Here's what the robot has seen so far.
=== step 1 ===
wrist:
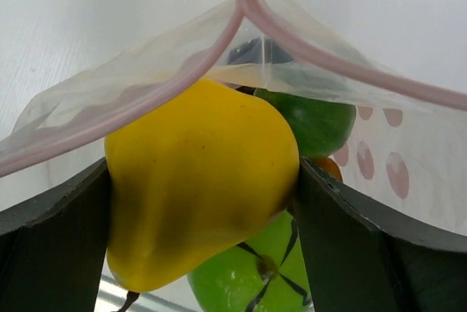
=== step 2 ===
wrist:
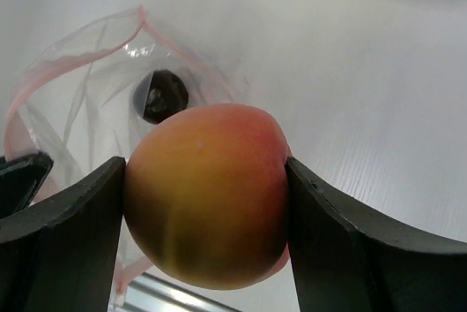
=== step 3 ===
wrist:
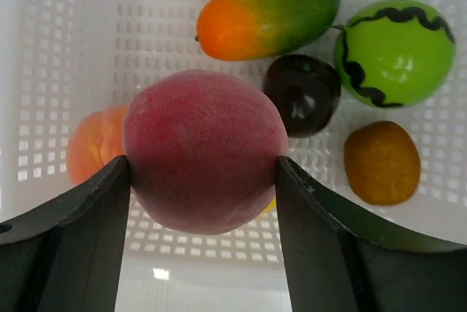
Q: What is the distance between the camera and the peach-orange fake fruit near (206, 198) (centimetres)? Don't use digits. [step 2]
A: twelve centimetres
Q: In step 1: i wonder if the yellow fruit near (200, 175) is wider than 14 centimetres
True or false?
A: false
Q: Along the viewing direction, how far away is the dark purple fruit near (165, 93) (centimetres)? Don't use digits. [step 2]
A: forty-one centimetres
